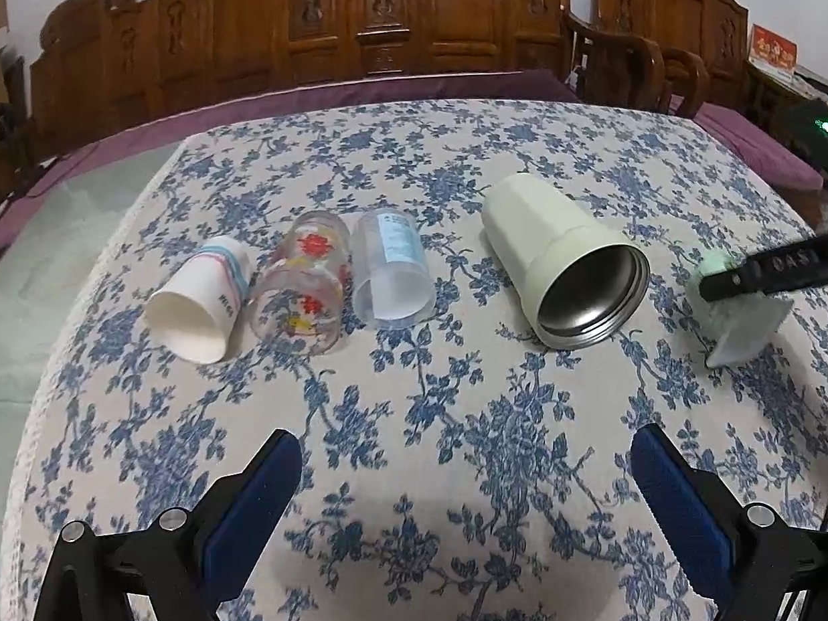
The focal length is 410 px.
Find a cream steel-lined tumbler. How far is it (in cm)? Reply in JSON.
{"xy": [557, 255], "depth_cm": 24.4}
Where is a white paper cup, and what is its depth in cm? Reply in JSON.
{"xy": [200, 306], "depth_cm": 23.6}
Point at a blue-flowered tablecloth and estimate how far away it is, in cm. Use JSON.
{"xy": [468, 530], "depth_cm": 20.7}
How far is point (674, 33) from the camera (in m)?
1.108
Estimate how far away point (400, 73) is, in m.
1.117
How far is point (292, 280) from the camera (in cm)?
25.2
